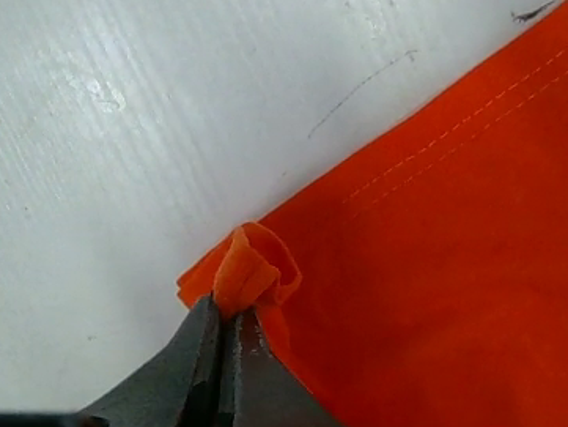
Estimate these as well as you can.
1. Estimate how far from the lens the point at x=145, y=104 is. (Unit: mm) Leave out the unit.
193
2. How far does the point at x=302, y=25 lie from the point of view of this shot, in mm? Leave out the unit.
186
3. Judge whether the point at x=475, y=123 lies more than 76 millimeters away from the camera. (Y/N)
Y
4. Where along the depth axis is the point at x=375, y=10, counting from the camera, in mm? Leave out the unit.
184
5. Distance from camera to the point at x=208, y=41: does it exceed 300 millimeters? (Y/N)
N
6. Can you tell how far the point at x=460, y=342 is from the camera, in mm? Leave out the unit.
205
7. Work out how far the point at x=504, y=180 is from the camera's viewpoint. (Unit: mm) Leave out the unit.
193
